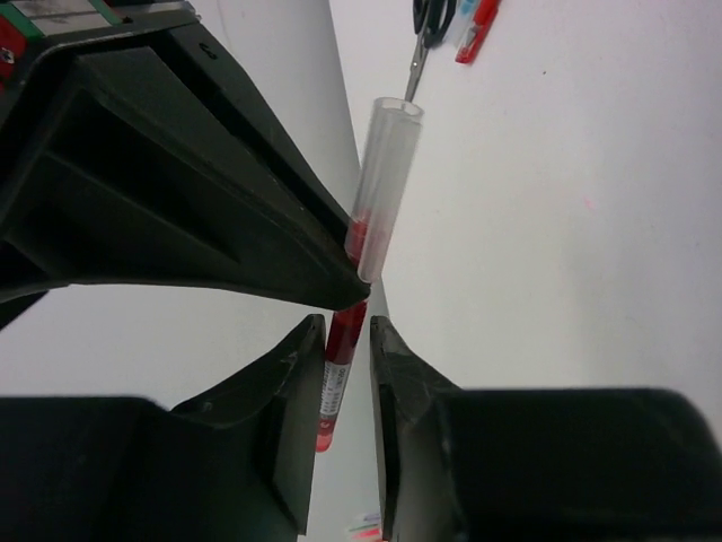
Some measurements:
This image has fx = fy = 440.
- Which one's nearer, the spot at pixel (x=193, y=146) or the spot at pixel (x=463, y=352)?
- The spot at pixel (x=193, y=146)
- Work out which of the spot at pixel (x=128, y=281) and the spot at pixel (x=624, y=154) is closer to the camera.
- The spot at pixel (x=128, y=281)
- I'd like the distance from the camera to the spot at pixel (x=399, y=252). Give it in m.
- Approximately 0.537m
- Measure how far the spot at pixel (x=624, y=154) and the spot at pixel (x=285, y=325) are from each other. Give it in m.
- Approximately 0.502m
